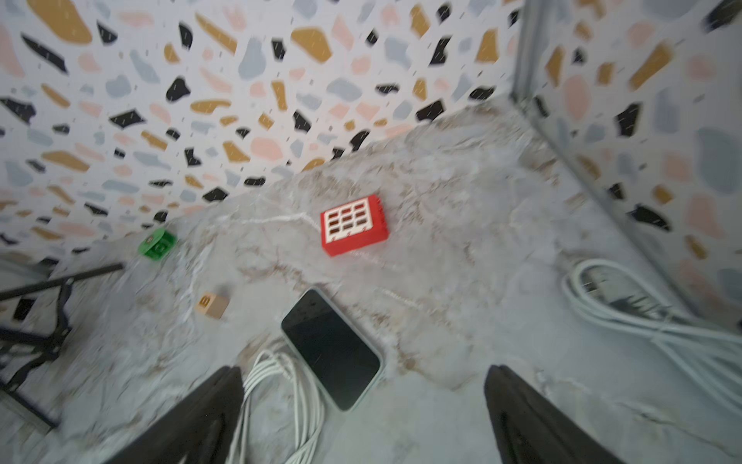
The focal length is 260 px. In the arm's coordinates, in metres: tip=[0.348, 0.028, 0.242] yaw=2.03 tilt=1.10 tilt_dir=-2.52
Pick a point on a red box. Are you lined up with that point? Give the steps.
Red box: at (354, 229)
Where the gripper would land if lowered straight down: (435, 409)
Error right in the picture ≈ -0.085 m
Error up in the picture ≈ 0.209 m
Picture right, in the arm's axes = (cos(yaw), sin(yaw)) = (cos(2.03), sin(2.03)) = (-0.443, 0.896)
Picture up, in the arm's axes = (-sin(yaw), cos(yaw)) = (-0.896, -0.443)
Move = error right * picture right + error up * picture up = -0.085 * (-0.443, 0.896) + 0.209 * (-0.896, -0.443) = (-0.150, -0.169) m
New position = tip + move = (0.348, 0.028) + (-0.150, -0.169) = (0.198, -0.141) m
Distance to move = sqrt((-0.150)^2 + (-0.169)^2) = 0.226 m
Lined up (within 0.02 m)? 0.226 >= 0.02, so no
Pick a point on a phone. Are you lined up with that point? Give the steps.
Phone: at (331, 345)
Where the gripper would land if lowered straight down: (435, 409)
Error right in the picture ≈ -0.121 m
Error up in the picture ≈ 0.064 m
Picture right, in the arm's axes = (cos(yaw), sin(yaw)) = (cos(2.03), sin(2.03)) = (-0.443, 0.896)
Picture up, in the arm's axes = (-sin(yaw), cos(yaw)) = (-0.896, -0.443)
Move = error right * picture right + error up * picture up = -0.121 * (-0.443, 0.896) + 0.064 * (-0.896, -0.443) = (-0.004, -0.137) m
New position = tip + move = (0.348, 0.028) + (-0.004, -0.137) = (0.344, -0.109) m
Distance to move = sqrt((-0.004)^2 + (-0.137)^2) = 0.137 m
Lined up (within 0.02 m)? 0.137 >= 0.02, so no
